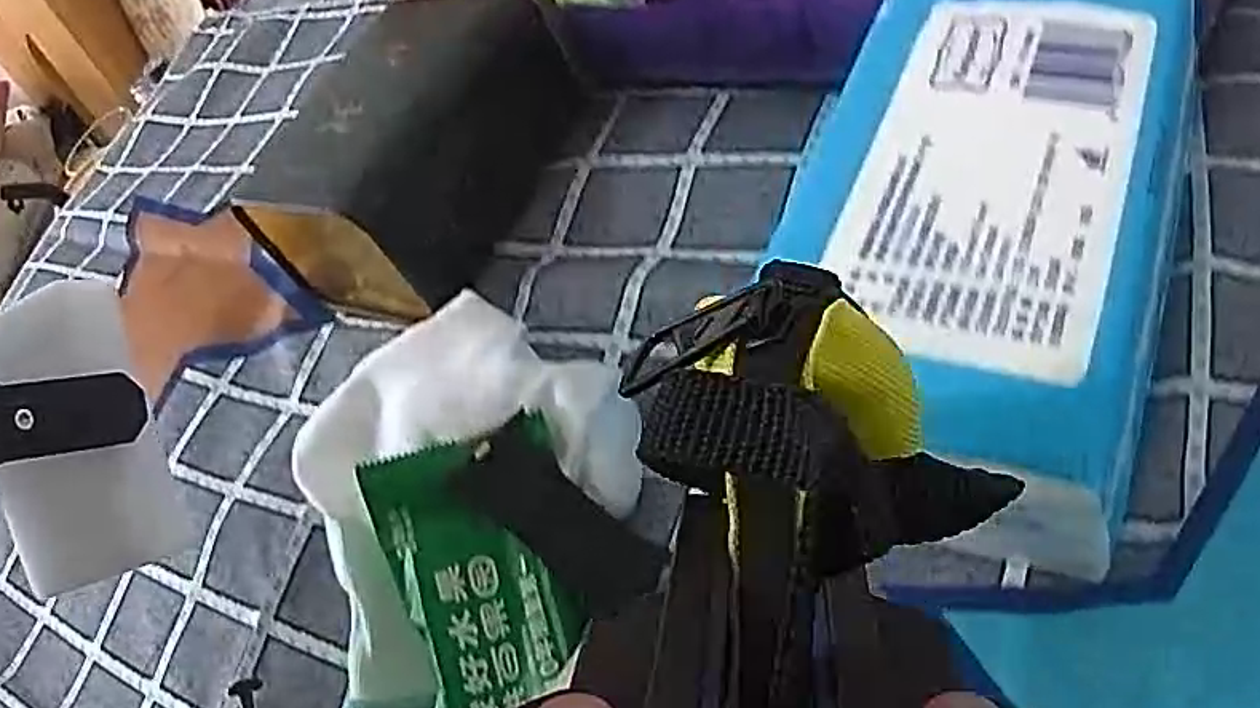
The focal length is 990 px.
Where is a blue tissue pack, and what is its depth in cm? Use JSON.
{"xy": [1003, 211], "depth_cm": 21.7}
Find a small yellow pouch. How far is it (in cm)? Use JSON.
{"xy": [867, 379], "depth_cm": 13.1}
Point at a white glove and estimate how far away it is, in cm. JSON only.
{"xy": [460, 387], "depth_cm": 26.9}
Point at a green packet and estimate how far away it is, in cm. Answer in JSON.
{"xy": [460, 627], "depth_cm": 23.3}
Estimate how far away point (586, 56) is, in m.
0.368
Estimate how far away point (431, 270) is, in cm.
31.5
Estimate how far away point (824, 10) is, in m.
0.319
